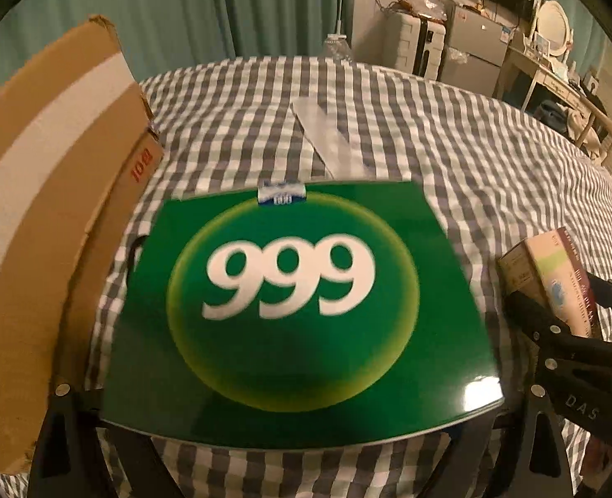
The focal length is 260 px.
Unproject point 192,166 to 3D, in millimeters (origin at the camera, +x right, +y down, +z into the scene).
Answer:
(-82, -60, 166)

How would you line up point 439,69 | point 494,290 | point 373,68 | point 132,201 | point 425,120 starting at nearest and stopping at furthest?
point 494,290
point 132,201
point 425,120
point 373,68
point 439,69

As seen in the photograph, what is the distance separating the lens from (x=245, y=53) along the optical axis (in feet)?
4.65

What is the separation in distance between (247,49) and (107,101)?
187.6 cm

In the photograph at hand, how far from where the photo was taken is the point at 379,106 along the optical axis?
0.20 m

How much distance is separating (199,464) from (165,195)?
0.527 ft

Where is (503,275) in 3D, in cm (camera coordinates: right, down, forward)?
(11.7, 1.4, 11.8)

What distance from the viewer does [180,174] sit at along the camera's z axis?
163mm

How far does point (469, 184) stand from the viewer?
5.99 inches

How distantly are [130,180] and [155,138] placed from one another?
1.97 inches

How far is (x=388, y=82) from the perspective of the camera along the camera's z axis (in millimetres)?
223

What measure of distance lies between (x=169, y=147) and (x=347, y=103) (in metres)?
0.16

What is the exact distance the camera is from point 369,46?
1.28 meters

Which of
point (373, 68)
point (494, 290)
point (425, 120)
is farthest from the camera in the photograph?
point (373, 68)

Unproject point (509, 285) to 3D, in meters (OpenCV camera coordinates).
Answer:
(0.118, 0.020, 0.112)

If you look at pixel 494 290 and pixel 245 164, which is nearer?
pixel 494 290

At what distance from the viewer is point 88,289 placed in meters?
0.11

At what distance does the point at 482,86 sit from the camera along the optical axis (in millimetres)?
1029

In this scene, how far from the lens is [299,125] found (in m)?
0.18

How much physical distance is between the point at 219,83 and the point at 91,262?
8.40 inches

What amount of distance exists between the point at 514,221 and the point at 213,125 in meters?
0.24

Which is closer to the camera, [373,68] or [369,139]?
[369,139]
